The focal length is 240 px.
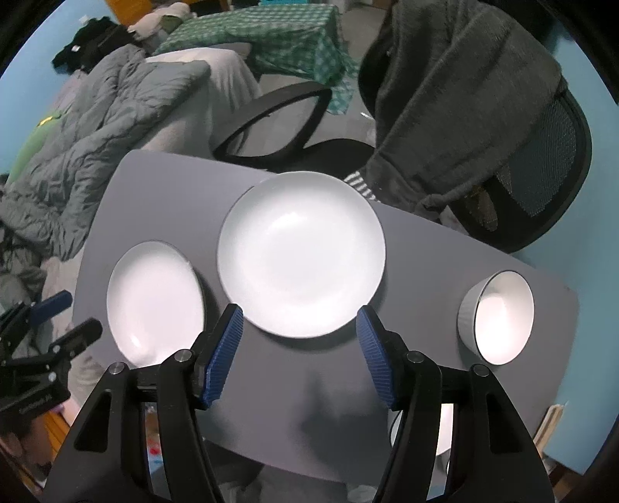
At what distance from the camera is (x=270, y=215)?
264mm

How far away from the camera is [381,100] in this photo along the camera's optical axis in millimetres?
372

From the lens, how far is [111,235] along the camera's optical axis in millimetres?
299

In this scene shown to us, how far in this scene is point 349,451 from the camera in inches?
8.66

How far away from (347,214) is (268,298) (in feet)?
0.41

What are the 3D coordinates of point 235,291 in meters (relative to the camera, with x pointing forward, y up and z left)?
(0.237, -0.042, 0.067)

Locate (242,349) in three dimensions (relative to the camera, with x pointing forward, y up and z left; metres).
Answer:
(0.256, -0.115, 0.067)

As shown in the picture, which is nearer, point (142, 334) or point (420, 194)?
point (142, 334)

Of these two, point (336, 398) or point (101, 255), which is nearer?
point (336, 398)

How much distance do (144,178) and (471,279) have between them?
50.0 centimetres

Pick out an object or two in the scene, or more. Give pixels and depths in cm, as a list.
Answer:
- white ribbed bowl (497,317): 22.0 cm
- deeper white plate (302,254): 26.3 cm

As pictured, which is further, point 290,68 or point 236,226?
point 290,68

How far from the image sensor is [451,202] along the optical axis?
39.2 cm

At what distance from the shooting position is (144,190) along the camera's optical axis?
1.009ft

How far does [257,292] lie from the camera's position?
0.26 m

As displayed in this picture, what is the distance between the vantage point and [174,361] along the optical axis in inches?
2.69

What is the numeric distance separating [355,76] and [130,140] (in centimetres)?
125.4

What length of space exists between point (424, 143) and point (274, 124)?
0.94 m
